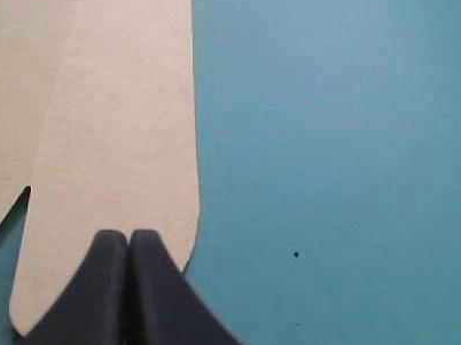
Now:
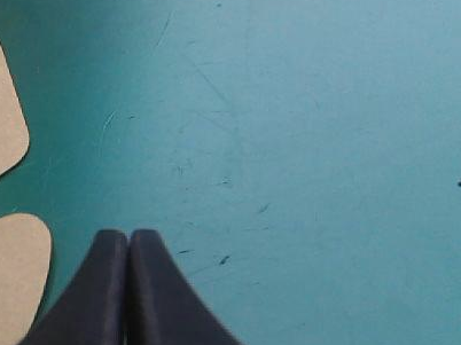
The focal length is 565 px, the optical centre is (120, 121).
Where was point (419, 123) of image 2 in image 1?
[266, 202]
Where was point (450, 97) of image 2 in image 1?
[292, 186]
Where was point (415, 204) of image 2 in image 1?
[255, 265]
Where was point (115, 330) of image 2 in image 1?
on the gripper
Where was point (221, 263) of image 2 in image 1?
hidden
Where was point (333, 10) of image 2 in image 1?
[212, 102]
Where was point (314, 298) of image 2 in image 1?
hidden
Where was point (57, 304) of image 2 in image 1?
on the gripper
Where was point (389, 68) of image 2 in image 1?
[249, 155]
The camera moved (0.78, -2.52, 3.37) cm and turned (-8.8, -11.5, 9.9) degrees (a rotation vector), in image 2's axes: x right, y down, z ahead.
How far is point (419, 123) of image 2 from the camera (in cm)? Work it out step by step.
Match in image 1: (266, 202)
Lens distortion: small
Without the rotation = (266, 202) rotated by (8.8, 11.5, -9.9) degrees = (399, 79)
Disparity in y = 79 − 123 = -44 px
Pixels from centre = 79 − 121 = -42 px
Depth = (focal length × move down − pixels from centre × move ahead) ÷ disparity = (565 × (-2.52) − (-42) × 3.37) ÷ (-44) = (-1423.8 − (-141.54)) ÷ (-44) = -1282.26 ÷ (-44) = 29.1 cm
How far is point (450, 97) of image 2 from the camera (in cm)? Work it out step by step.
Match in image 1: (292, 186)
Lens distortion: small
Without the rotation = (292, 186) rotated by (8.8, 11.5, -9.9) degrees = (427, 57)
Disparity in y = 57 − 97 = -40 px
Pixels from centre = 57 − 121 = -64 px
Depth = (focal length × move down − pixels from centre × move ahead) ÷ disparity = (565 × (-2.52) − (-64) × 3.37) ÷ (-40) = (-1423.8 − (-215.68)) ÷ (-40) = -1208.12 ÷ (-40) = 30.2 cm
